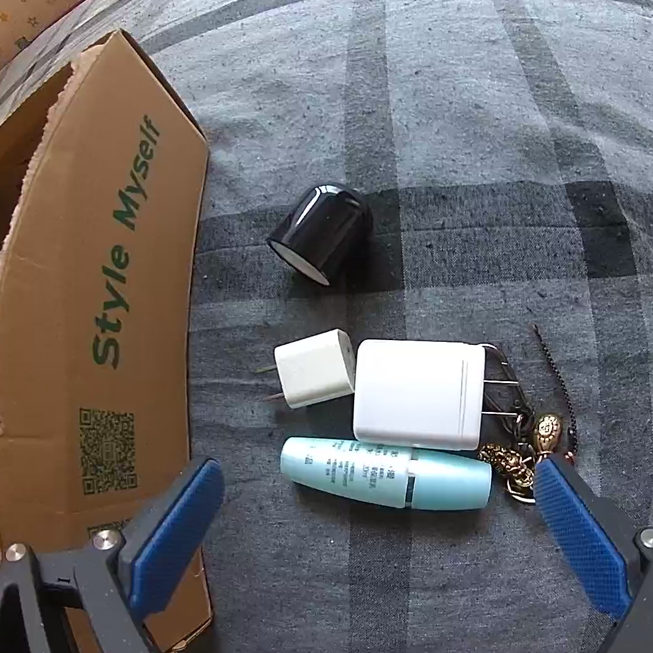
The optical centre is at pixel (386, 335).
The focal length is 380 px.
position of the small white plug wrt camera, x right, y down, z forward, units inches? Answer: (-1.0, 0.3, 6.0)
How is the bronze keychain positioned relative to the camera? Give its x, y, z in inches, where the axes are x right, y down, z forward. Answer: (2.4, 1.8, 6.0)
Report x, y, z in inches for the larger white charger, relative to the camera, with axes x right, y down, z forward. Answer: (0.6, 0.7, 5.6)
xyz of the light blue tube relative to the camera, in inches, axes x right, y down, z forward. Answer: (0.1, 1.9, 5.5)
